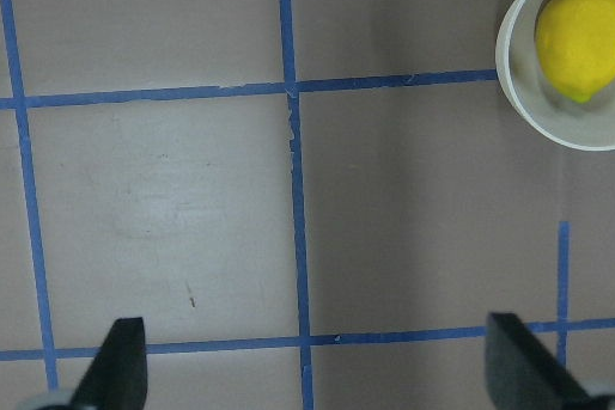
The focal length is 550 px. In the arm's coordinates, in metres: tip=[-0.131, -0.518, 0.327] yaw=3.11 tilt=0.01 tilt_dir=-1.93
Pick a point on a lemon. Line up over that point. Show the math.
Lemon: pixel (583, 24)
Going straight down, the gripper lands at: (284, 153)
Error right in the picture ≈ 0.227 m
Error up in the picture ≈ 0.104 m
Picture right, in the arm's axes = (cos(yaw), sin(yaw)) = (cos(3.11), sin(3.11)) = (-1.000, 0.032)
Picture up, in the arm's axes = (-sin(yaw), cos(yaw)) = (-0.032, -1.000)
Move = error right × picture right + error up × picture up = 0.227 × (-1.000, 0.032) + 0.104 × (-0.032, -1.000) = (-0.230, -0.097) m
Target = tip + move = (-0.131, -0.518) + (-0.230, -0.097) = (-0.361, -0.615) m
Distance to move = √((-0.230)² + (-0.097)²) = 0.250 m
Lined up already (within 0.02 m)? 0.250 ≥ 0.02, so no
